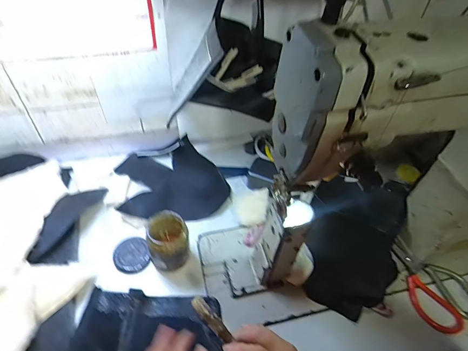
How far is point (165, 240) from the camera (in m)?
0.486
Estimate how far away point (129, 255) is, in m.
0.542
